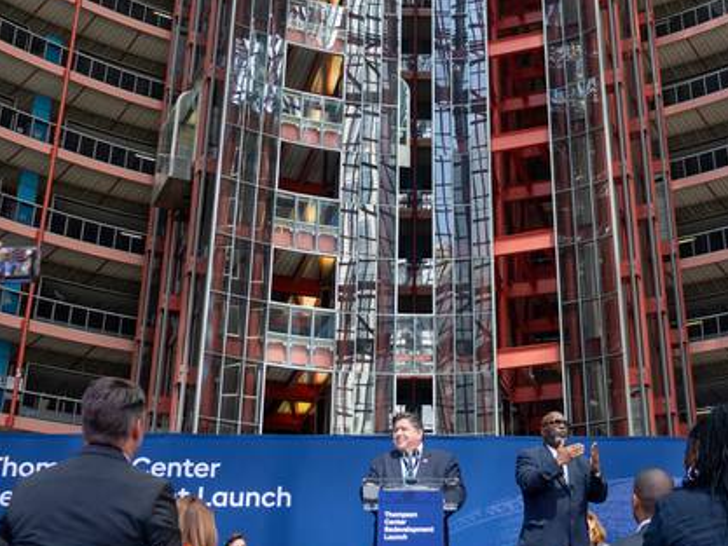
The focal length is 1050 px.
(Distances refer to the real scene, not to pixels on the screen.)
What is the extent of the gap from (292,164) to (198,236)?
351 cm

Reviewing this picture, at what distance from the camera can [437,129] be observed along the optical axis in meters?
25.7

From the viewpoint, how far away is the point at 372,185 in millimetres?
25481

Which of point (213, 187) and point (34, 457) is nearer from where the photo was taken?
point (34, 457)

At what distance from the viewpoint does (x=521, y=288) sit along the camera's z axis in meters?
28.2

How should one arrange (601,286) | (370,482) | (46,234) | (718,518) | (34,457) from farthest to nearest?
(46,234) → (601,286) → (34,457) → (370,482) → (718,518)

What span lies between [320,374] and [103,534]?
68.9ft

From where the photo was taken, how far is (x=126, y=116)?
3208cm

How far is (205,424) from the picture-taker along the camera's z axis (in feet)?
75.1

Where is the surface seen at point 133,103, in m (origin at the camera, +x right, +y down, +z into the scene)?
(-6.81, -5.02, 31.48)

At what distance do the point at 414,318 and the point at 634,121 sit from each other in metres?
9.11

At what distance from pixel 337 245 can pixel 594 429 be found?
24.4 ft

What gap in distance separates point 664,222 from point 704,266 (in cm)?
167

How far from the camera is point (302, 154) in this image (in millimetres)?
26979

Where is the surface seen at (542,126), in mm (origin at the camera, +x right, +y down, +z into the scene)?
(5060, -4162, 29710)

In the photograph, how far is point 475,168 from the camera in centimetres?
2528

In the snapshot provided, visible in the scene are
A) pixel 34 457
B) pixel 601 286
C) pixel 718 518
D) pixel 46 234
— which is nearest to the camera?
pixel 718 518

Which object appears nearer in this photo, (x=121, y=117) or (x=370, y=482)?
(x=370, y=482)

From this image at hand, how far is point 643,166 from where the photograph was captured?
28.2 meters

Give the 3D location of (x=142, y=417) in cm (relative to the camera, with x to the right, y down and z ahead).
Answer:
(-81, 53, 389)

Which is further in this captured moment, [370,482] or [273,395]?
[273,395]

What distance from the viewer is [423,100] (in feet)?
88.6

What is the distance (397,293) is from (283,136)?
16.1 feet
